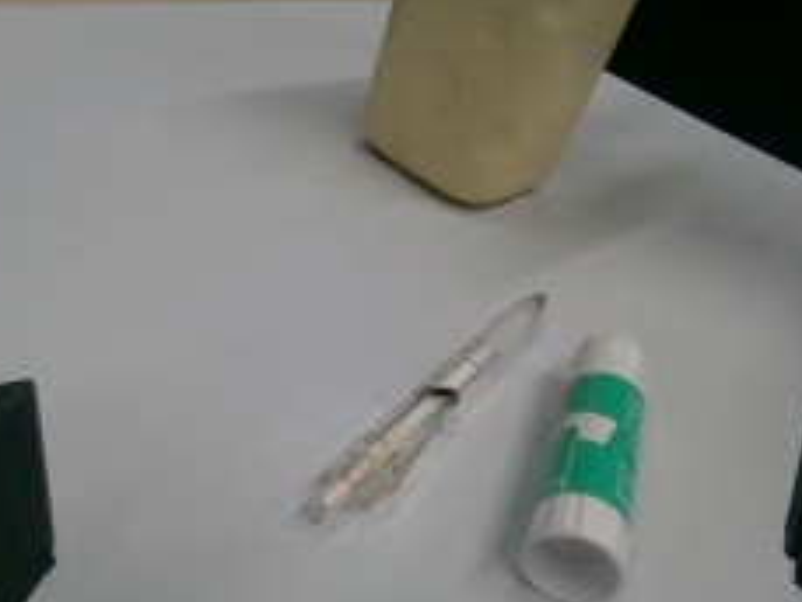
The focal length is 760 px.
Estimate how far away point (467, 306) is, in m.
0.29
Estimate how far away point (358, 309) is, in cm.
27.2
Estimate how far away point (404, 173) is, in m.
0.36
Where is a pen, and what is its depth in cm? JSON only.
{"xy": [432, 411], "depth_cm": 22.8}
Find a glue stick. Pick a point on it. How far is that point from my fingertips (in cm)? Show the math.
Where the fingertips would meet: at (415, 407), depth ≈ 11.4 cm
Glue stick: at (586, 463), depth ≈ 20.5 cm
Ahead = object depth - fingertip depth = 20.5 - 11.4 = 9.1 cm
Right of the fingertips ≈ 5.4 cm
Down from the fingertips ≈ 2.1 cm
Total distance = sqrt(ahead^2 + right^2 + down^2) = sqrt(9.1^2 + 5.4^2 + 2.1^2) = 10.8 cm
